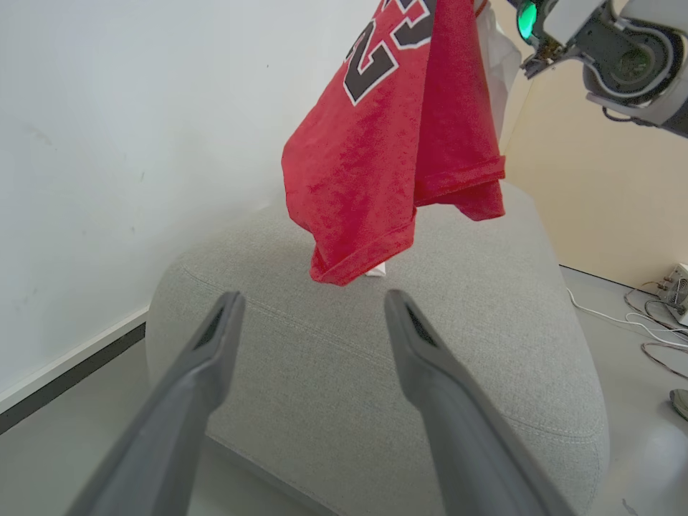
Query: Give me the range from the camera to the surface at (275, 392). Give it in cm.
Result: 37 cm.
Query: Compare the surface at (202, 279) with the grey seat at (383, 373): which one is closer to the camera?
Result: The grey seat at (383, 373).
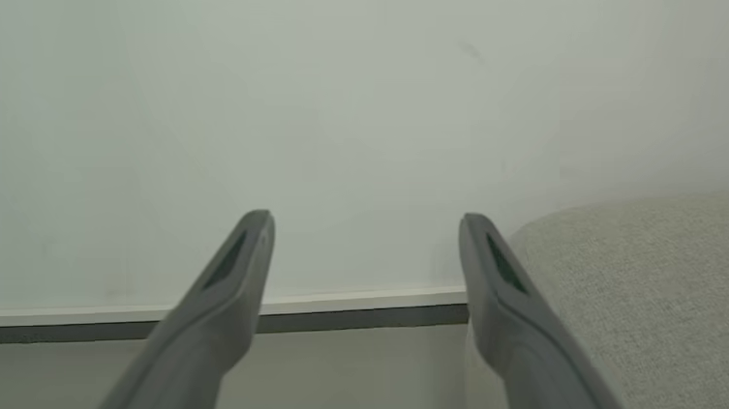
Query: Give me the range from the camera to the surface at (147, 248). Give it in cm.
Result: 72 cm.
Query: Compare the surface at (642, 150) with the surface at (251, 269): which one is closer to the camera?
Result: The surface at (251, 269).
